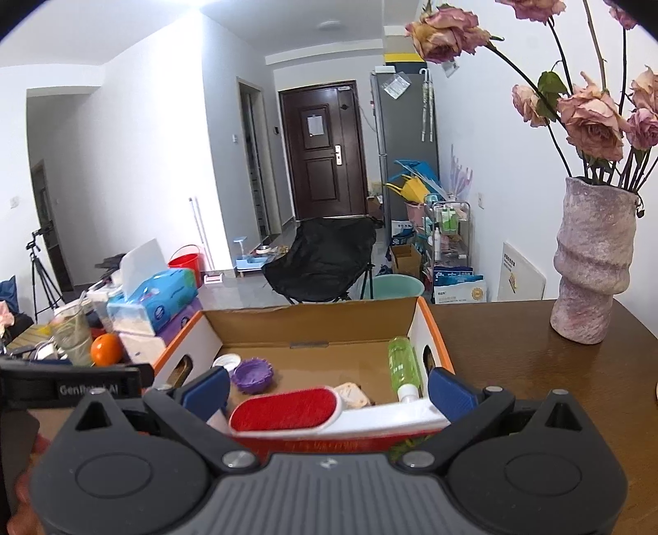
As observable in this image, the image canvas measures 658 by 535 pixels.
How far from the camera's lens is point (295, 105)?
3.92m

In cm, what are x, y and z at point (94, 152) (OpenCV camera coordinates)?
(-263.8, -162.3, 236.3)

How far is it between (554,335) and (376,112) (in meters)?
2.70

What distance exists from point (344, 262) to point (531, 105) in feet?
4.45

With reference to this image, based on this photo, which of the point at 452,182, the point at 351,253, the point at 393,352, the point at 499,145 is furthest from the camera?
the point at 452,182

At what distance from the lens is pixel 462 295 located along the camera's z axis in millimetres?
1532

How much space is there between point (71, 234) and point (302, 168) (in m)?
3.53

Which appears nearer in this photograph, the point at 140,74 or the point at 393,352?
the point at 393,352

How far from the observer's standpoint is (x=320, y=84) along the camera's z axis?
369.4cm

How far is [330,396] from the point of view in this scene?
0.878 feet

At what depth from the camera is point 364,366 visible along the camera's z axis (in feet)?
1.29

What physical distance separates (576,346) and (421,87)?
2764 mm

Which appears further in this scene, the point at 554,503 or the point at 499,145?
the point at 499,145

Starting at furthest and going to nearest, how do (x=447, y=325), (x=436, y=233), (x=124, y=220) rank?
(x=124, y=220)
(x=436, y=233)
(x=447, y=325)

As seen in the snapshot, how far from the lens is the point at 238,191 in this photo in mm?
2932

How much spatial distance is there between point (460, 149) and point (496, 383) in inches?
77.25

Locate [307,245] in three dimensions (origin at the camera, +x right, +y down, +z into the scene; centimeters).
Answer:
(-13.2, -29.3, 173.3)

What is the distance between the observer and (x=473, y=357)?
1.249ft

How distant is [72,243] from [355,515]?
4.59 meters

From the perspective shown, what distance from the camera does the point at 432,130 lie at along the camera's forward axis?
7.903 ft

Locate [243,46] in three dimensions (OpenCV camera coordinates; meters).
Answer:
(-1.060, -3.037, 2.662)

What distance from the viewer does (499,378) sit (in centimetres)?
33.4

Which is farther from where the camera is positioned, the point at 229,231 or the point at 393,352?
the point at 229,231
